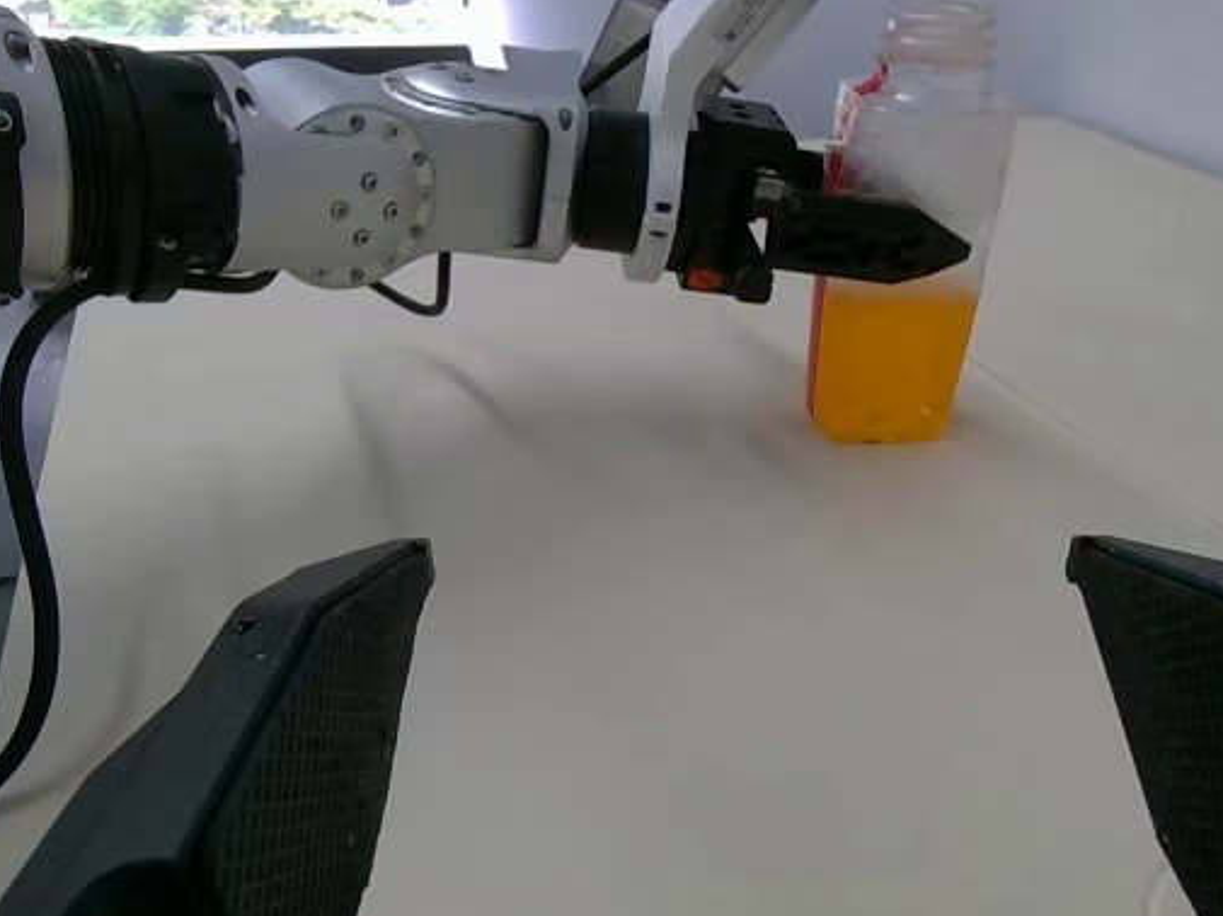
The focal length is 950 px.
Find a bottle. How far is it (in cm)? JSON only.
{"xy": [923, 134], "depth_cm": 33.4}
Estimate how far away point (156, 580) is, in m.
0.309
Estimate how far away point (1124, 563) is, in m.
0.094
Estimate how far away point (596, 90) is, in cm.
32.9
